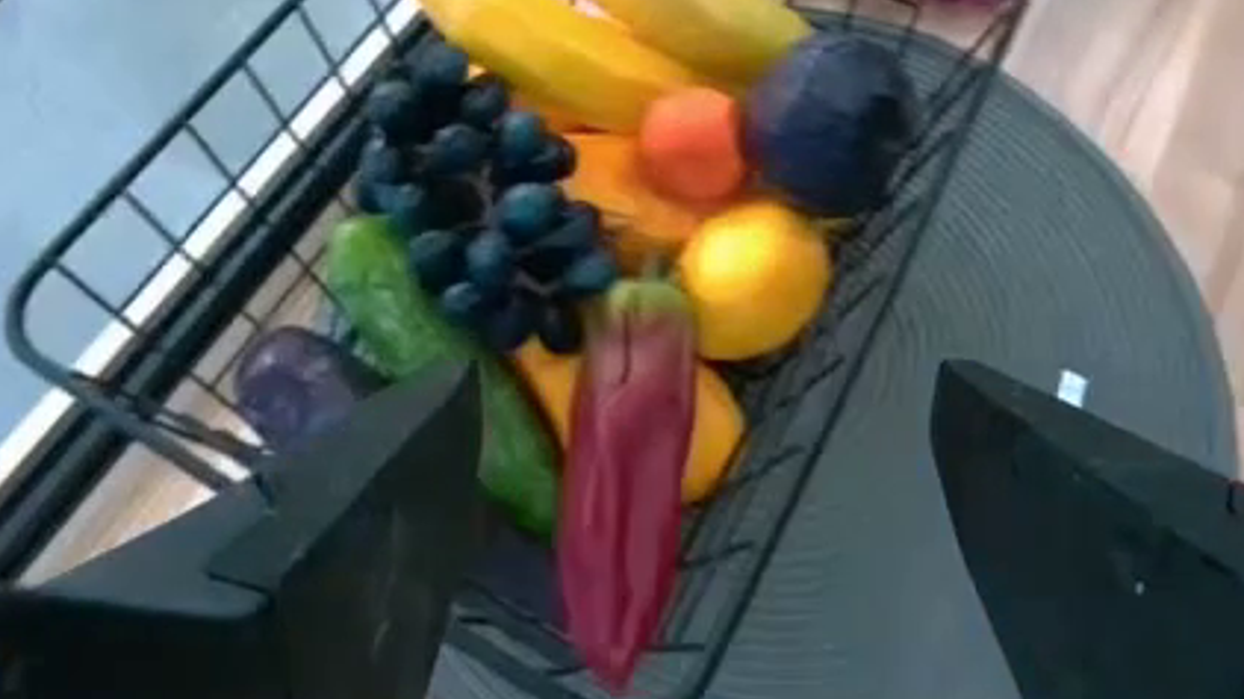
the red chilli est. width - 3.6 cm.
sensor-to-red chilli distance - 29.4 cm.
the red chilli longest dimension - 12.2 cm.
